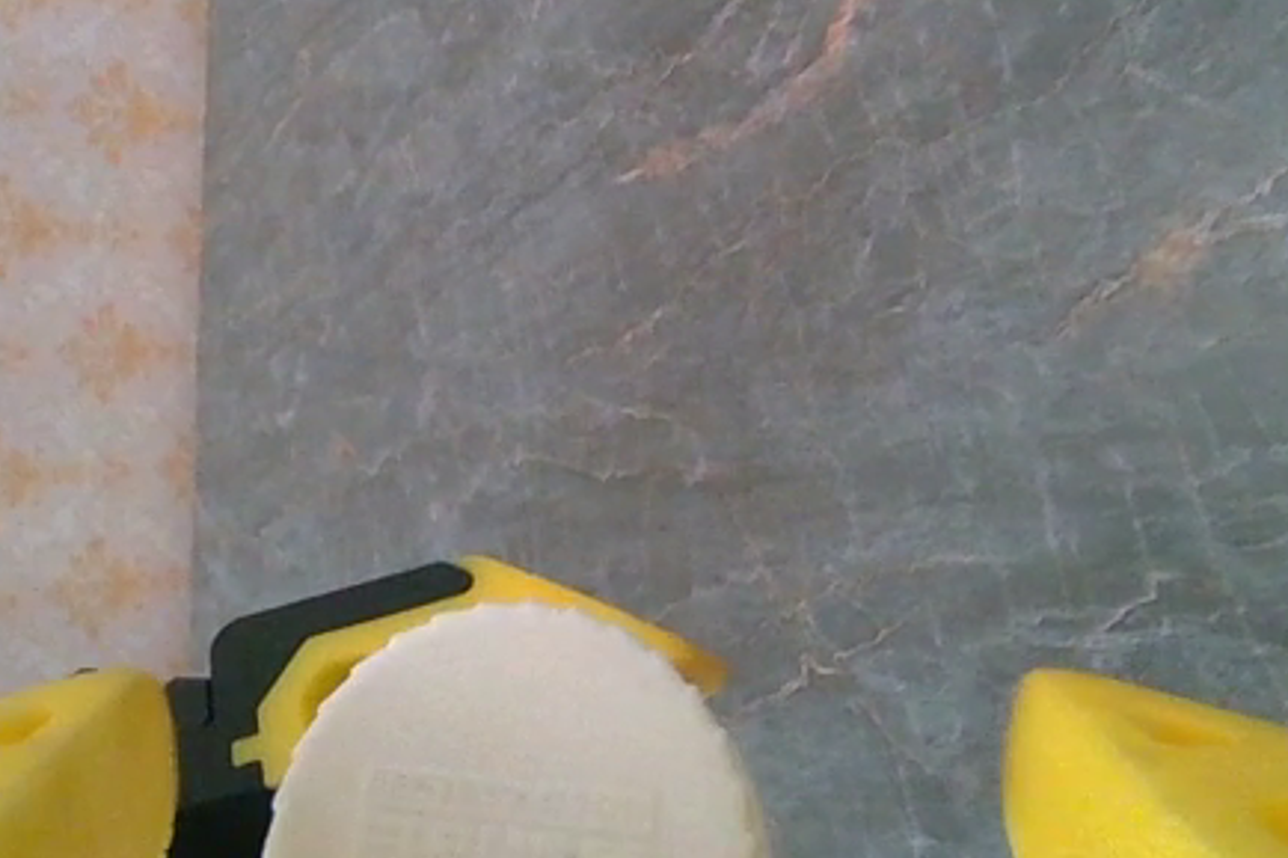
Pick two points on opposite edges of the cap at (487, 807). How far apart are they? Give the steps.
Actual size ~ 4.0 cm
Edges: (274, 807), (758, 807)
Size in the image = 758 - 274 = 484 px
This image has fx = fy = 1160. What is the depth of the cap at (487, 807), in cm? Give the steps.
Depth = focal length * actual size / size in the image = 1160 * 4.0 / 484 = 9.6 cm
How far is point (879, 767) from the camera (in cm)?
31.3
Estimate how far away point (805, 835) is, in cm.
33.0
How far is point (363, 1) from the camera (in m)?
0.53
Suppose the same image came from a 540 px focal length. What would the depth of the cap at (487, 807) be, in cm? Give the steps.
Depth = focal length * actual size / size in the image = 540 * 4.0 / 484 = 4.5 cm
